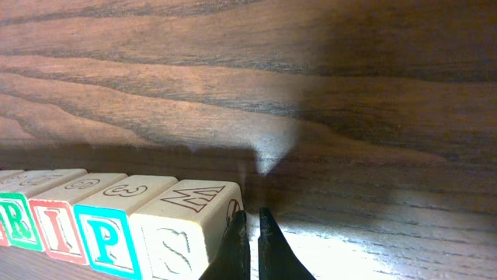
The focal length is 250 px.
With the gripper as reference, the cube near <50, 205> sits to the left.
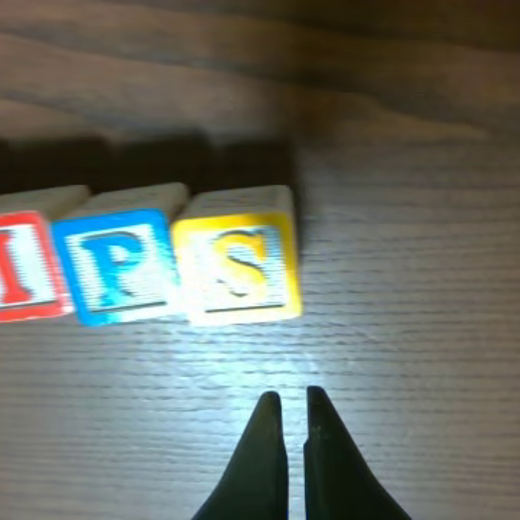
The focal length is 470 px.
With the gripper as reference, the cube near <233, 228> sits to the left.
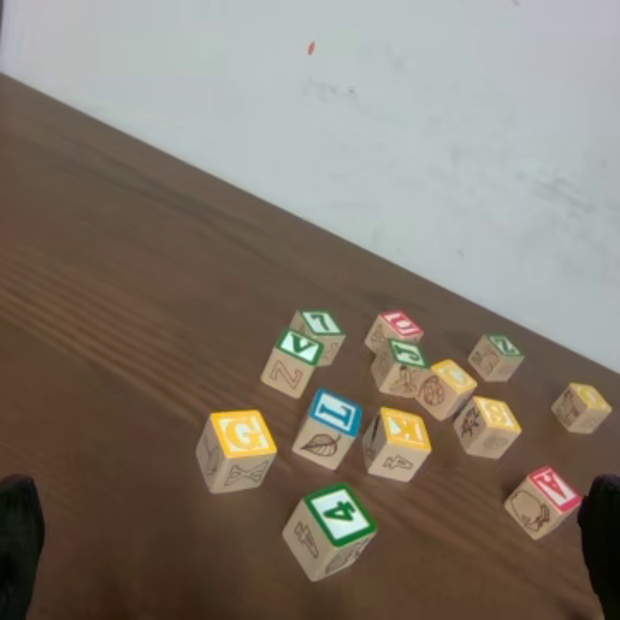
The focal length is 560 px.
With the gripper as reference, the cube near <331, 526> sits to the right.
